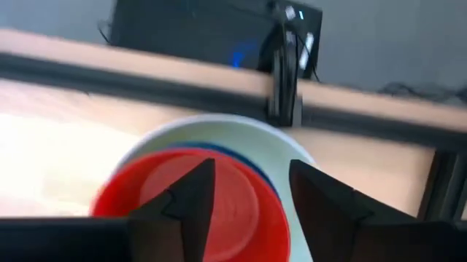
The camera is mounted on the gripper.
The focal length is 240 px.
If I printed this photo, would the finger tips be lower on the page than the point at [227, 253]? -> No.
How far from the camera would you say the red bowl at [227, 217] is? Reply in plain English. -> The distance between the camera and the red bowl at [227, 217] comes out to 15.8 cm.
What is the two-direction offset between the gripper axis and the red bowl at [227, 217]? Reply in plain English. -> The in-plane displacement from the gripper axis to the red bowl at [227, 217] amounts to 1.5 cm left and 5.4 cm down.
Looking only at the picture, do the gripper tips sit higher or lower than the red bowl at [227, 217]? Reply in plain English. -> In the picture, the gripper tips appear higher than the red bowl at [227, 217].
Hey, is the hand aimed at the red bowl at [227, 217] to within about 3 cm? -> No
